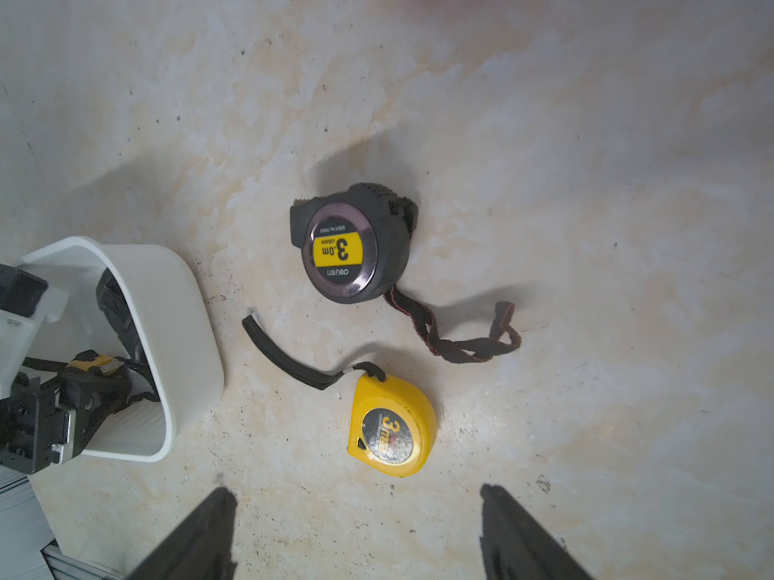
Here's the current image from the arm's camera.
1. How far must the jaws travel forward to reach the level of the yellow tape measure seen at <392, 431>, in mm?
about 88 mm
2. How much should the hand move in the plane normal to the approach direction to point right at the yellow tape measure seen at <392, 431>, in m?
right by 0.019 m, down by 0.068 m
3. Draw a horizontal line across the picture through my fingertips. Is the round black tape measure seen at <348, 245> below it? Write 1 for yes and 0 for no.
0
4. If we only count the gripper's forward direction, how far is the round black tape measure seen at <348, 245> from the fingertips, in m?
about 0.105 m
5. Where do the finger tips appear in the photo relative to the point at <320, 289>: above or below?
below
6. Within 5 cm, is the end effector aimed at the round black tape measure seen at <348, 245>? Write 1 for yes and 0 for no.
1
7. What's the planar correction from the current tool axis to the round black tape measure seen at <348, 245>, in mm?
left by 8 mm, up by 38 mm
